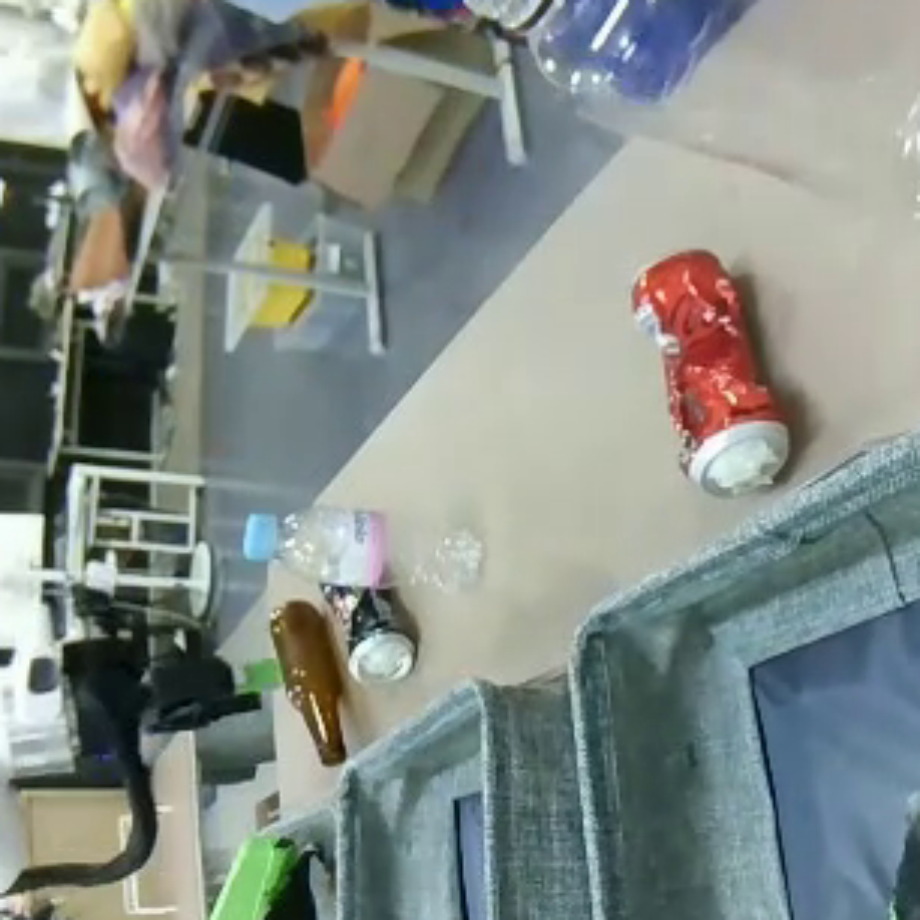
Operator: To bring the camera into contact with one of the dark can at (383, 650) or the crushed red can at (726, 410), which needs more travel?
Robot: the dark can
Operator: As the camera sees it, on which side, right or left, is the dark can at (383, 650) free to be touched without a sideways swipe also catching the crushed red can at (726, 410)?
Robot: left
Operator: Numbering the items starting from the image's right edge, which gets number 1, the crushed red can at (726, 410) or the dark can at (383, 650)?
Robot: the crushed red can
